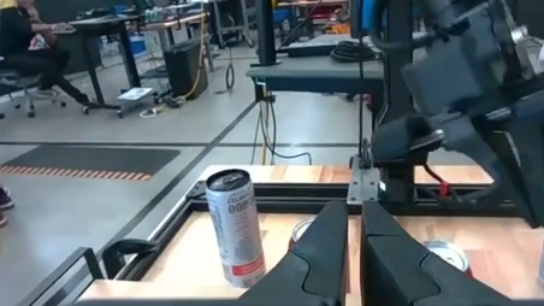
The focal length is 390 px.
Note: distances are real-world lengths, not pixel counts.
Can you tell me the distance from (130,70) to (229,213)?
436.6 centimetres

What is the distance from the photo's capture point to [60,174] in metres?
3.030

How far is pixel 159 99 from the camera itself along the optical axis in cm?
434.6

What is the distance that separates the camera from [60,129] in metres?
3.964

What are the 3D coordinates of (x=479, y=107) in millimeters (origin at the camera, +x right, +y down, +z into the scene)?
(135, -29, 239)

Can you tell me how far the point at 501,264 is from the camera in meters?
0.491

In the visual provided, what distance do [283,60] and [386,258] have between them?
1.122 metres

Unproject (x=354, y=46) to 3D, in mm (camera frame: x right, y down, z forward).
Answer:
(227, -291, 1045)

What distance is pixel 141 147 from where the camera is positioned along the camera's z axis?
3323mm

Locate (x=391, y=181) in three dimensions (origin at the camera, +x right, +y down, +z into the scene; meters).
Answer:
(0.196, 0.046, 0.619)

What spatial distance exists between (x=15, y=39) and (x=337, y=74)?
4.018 m

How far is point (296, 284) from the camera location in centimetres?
6.1

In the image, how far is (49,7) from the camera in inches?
149.47

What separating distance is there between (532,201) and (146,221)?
89.28 inches

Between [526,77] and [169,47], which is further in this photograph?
[169,47]

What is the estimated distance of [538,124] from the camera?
0.731 ft

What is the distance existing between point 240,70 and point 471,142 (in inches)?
203.94

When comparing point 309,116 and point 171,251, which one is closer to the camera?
point 171,251

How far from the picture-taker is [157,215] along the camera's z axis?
7.667 feet

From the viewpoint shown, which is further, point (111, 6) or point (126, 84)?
point (126, 84)

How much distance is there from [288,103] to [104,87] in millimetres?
2264

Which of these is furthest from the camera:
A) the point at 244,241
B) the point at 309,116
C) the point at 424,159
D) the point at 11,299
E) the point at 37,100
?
the point at 37,100

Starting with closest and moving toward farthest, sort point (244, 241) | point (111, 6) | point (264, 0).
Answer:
point (244, 241), point (264, 0), point (111, 6)
